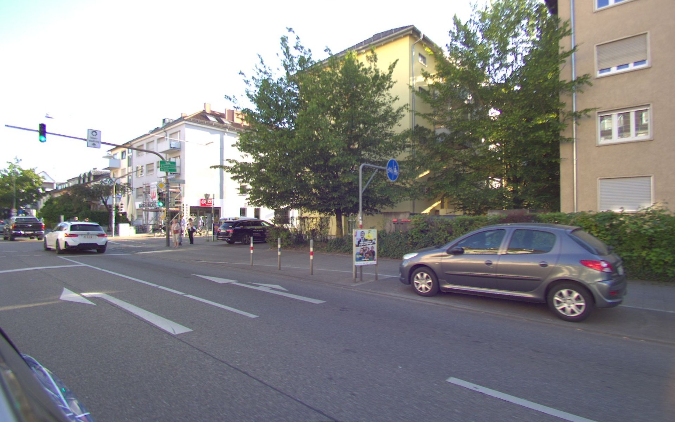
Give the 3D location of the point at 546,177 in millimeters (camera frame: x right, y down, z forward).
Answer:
(9782, -1452, 16022)

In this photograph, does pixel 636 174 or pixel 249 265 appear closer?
pixel 249 265

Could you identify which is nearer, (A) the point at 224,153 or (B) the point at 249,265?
(B) the point at 249,265

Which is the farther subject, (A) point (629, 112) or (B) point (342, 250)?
(A) point (629, 112)

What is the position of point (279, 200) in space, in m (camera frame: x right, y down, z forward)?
(-2.63, -0.42, 17.41)

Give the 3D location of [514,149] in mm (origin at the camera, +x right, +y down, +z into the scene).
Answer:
(8092, -2591, 15561)

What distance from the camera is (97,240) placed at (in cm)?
1535

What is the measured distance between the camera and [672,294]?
6705 millimetres

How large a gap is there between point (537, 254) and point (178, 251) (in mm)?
15906

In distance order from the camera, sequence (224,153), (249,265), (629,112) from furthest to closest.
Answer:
1. (224,153)
2. (629,112)
3. (249,265)

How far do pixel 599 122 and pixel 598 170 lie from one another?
1947 millimetres

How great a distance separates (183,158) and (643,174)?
38.5 metres

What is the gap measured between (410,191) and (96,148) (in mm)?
15881

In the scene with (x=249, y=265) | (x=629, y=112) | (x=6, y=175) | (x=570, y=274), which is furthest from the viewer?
(x=6, y=175)

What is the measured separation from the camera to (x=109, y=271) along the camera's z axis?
32.6 feet

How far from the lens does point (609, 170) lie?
1421 cm

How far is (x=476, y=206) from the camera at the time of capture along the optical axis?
16.7 meters

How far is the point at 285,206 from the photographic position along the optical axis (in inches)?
624

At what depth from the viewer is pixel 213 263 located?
39.1 ft

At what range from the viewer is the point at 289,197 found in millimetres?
15972

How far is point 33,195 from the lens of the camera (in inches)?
2062

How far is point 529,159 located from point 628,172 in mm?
3470

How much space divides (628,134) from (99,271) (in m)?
19.4
